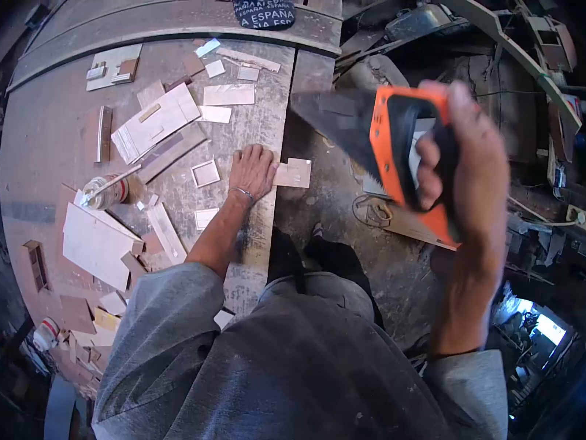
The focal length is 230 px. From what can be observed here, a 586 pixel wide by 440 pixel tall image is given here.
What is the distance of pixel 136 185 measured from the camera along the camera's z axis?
478mm

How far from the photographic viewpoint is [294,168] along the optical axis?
566 mm

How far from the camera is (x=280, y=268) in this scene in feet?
4.899

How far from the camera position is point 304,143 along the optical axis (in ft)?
4.484

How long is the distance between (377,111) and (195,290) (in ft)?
0.992

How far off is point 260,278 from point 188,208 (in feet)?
0.920

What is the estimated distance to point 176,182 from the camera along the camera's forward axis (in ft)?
1.655

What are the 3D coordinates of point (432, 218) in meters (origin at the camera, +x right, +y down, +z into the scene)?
(0.116, -0.002, 0.161)

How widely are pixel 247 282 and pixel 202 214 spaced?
23.4 centimetres

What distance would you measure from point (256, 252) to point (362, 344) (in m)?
0.401

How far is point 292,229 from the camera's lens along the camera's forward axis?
4.661 feet

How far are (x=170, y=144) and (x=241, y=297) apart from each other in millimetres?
465

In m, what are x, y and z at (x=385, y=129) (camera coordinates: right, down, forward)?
(0.096, -0.094, 0.208)

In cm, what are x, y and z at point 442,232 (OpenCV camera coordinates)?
(12.1, 0.9, 15.3)

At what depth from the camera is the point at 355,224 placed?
1.514 metres

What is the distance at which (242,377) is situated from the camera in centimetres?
16.3

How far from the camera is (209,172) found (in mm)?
512

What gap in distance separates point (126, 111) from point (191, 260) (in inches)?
17.89
